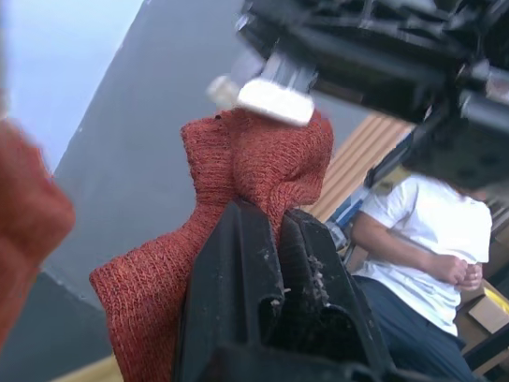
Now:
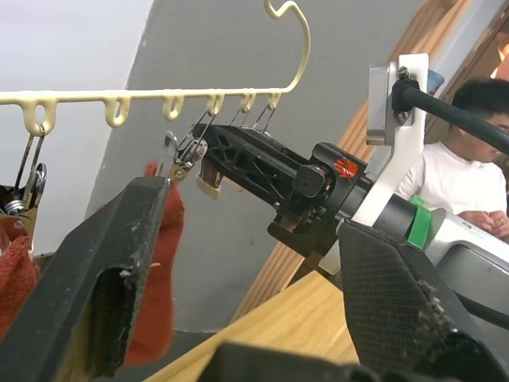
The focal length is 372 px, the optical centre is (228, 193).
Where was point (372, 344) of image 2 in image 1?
on the gripper
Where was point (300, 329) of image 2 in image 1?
hidden
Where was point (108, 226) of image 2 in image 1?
on the gripper
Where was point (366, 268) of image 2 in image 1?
on the gripper
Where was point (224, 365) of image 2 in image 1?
on the gripper
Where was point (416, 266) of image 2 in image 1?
on the gripper
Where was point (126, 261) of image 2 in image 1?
on the gripper
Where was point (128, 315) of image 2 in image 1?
on the gripper
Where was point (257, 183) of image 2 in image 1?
moved
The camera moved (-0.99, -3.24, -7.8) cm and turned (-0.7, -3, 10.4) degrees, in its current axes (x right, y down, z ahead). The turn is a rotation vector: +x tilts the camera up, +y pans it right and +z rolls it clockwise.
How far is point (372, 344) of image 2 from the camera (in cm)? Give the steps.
In image 1: it moves with the camera, so can't triangulate
Depth ≈ 7.8 cm
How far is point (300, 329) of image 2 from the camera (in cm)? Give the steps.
In image 1: hidden, so can't triangulate
Depth ≈ 47.3 cm
